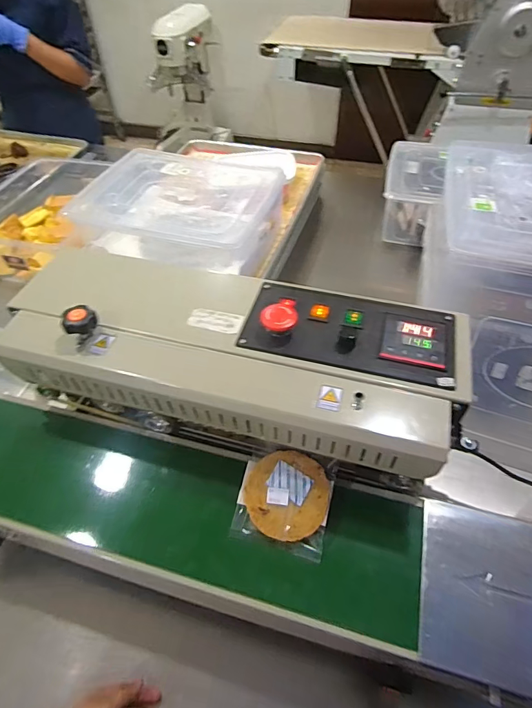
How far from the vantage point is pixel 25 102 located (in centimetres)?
135.2

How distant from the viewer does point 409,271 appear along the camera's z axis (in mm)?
1018

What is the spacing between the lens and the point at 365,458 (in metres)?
0.42

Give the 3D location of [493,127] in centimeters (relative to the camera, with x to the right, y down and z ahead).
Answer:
(92.1, -91.6, 172.0)

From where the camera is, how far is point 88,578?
1.853 feet

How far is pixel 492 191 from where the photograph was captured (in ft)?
2.27

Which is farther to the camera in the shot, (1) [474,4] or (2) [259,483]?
(1) [474,4]

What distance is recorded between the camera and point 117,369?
1.525 feet

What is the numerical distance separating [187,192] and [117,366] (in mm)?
503

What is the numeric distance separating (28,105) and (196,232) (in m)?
1.03

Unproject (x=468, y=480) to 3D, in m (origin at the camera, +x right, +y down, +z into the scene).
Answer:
(0.307, 0.193, 0.646)

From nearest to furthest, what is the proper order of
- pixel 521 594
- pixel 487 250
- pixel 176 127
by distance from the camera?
pixel 521 594 → pixel 487 250 → pixel 176 127

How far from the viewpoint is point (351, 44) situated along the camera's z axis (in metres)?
1.98

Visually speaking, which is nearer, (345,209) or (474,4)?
(345,209)

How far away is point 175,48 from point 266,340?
2.23 m

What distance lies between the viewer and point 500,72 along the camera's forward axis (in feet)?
5.17

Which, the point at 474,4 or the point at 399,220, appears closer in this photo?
the point at 399,220

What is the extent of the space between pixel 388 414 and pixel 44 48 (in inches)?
59.44

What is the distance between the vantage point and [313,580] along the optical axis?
422 mm

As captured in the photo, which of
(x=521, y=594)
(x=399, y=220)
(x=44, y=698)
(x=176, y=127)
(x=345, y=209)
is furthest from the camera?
(x=176, y=127)

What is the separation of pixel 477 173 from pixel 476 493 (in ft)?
1.73

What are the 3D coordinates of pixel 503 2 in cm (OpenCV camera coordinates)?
(81.7, -121.1, 146.4)

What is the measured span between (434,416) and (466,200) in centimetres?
43.1
